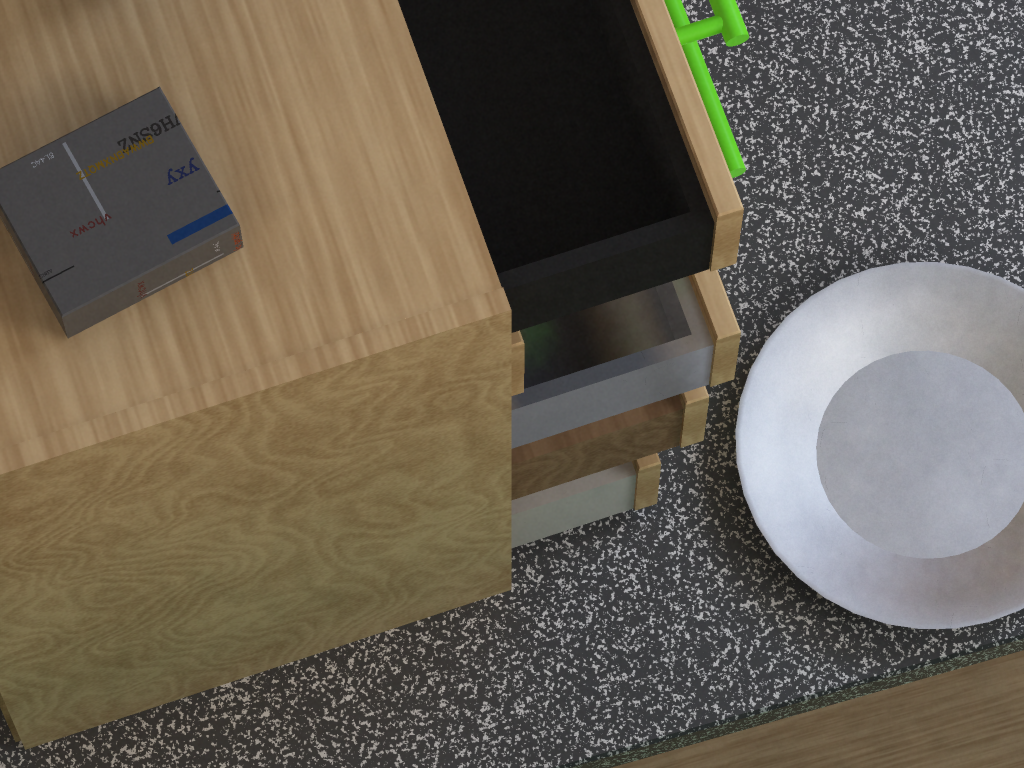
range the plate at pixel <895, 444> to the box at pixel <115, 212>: 0.58 m
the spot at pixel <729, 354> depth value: 2.08 m
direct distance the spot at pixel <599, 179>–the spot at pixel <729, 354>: 0.15 m
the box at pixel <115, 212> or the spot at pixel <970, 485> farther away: The spot at pixel <970, 485>
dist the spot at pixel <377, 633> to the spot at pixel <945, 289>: 0.34 m
